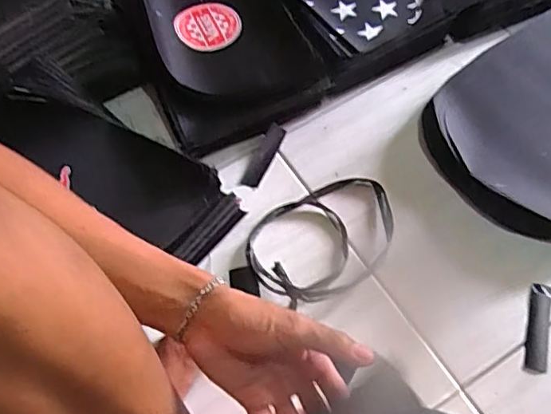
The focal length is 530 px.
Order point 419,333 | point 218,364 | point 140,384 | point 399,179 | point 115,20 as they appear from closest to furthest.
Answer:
1. point 140,384
2. point 218,364
3. point 419,333
4. point 399,179
5. point 115,20

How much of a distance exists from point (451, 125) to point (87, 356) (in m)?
0.555

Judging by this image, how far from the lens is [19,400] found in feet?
0.801

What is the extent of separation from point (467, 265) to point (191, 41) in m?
0.480

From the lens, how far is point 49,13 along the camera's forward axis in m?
0.698

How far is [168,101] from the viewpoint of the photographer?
0.720 m

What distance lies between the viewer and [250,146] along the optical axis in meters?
0.728

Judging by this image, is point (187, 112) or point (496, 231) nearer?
point (496, 231)

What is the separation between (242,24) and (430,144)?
1.057 feet

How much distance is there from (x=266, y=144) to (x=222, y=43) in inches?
6.40

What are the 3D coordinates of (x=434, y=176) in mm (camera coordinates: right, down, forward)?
(200, -38, 654)

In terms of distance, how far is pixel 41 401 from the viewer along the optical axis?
251 mm

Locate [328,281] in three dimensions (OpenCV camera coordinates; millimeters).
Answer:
(61, 85, 599)

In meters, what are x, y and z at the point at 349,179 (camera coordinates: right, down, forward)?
(0.096, -0.035, 0.676)

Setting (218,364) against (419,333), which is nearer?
(218,364)

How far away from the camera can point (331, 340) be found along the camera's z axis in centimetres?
33.5

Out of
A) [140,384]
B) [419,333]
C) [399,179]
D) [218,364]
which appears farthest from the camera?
[399,179]

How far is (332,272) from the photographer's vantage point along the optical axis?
609 mm

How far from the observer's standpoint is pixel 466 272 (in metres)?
0.599

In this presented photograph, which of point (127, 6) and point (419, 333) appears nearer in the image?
point (419, 333)

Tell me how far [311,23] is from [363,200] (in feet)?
0.869

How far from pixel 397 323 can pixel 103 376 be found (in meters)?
0.378

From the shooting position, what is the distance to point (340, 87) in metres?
0.743
